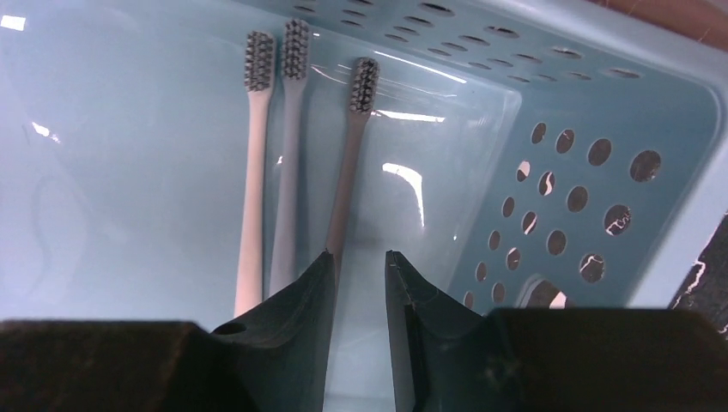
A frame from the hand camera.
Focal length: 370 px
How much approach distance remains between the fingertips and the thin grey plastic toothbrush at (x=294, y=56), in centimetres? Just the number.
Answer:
4.3
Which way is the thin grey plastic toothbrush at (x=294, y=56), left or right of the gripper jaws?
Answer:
left
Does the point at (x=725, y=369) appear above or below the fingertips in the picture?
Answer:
below
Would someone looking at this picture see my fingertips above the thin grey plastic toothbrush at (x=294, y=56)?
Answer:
no
